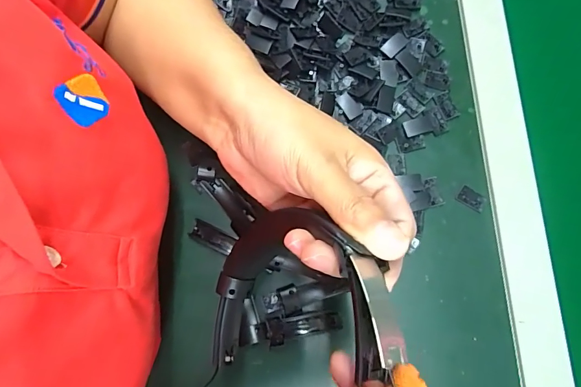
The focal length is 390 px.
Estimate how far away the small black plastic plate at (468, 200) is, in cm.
34.2
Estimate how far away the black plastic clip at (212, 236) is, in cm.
33.2
